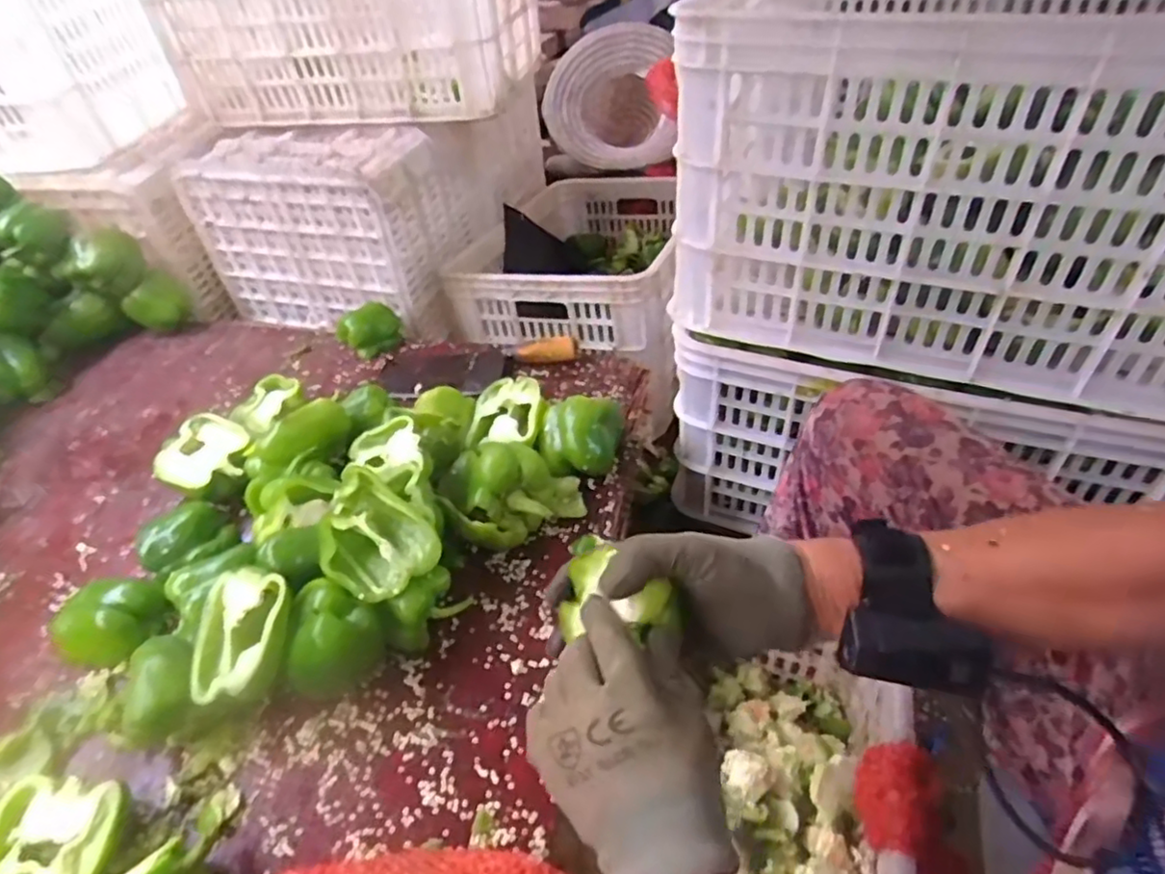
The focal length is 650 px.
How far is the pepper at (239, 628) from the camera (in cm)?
52.9
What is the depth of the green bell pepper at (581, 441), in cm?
73.1
